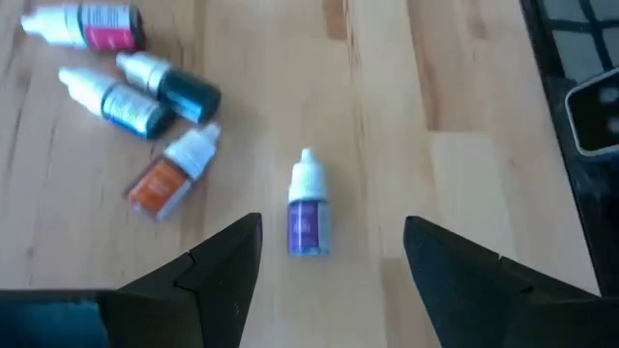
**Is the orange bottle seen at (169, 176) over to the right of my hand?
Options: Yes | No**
No

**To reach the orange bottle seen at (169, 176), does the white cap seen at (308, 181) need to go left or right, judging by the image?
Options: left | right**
left

